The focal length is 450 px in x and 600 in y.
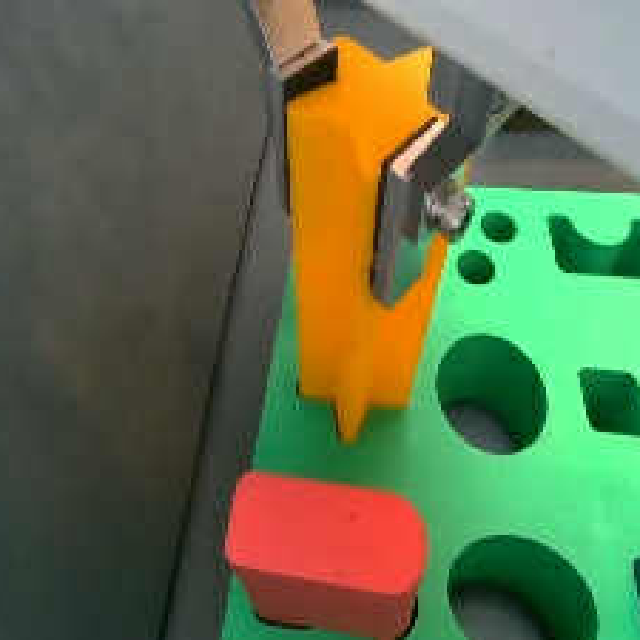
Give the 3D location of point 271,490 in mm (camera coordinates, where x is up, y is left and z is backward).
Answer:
(-43, 16, -150)

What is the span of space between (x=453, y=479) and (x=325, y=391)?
65mm

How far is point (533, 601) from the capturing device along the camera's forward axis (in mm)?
204

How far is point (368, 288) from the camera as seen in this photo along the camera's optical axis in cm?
15.2

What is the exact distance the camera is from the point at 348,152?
12.7 cm

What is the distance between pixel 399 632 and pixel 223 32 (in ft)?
1.30

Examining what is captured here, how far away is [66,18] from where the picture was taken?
0.29 m

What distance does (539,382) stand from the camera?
0.739 feet

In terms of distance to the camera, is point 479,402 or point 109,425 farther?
point 479,402

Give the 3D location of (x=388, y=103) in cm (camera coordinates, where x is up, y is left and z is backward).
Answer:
(4.9, -2.1, -13.4)

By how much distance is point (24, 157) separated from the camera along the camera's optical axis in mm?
239

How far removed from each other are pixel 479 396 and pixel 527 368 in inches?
1.46

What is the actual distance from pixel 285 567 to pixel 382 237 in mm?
81

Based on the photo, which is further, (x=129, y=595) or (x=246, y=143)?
(x=246, y=143)

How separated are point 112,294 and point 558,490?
241 millimetres

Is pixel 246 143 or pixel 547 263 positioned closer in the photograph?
pixel 547 263

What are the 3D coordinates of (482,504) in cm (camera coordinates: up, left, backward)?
(-6.0, -7.0, -19.2)

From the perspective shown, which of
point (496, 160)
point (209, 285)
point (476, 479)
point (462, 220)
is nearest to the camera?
point (462, 220)

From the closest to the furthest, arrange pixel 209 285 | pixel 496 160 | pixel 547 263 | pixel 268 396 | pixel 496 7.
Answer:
pixel 496 7 → pixel 268 396 → pixel 547 263 → pixel 209 285 → pixel 496 160

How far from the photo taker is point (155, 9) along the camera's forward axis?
1.154ft

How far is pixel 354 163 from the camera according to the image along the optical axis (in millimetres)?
127

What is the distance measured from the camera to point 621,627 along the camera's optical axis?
16.7 centimetres

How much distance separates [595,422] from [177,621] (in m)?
0.24
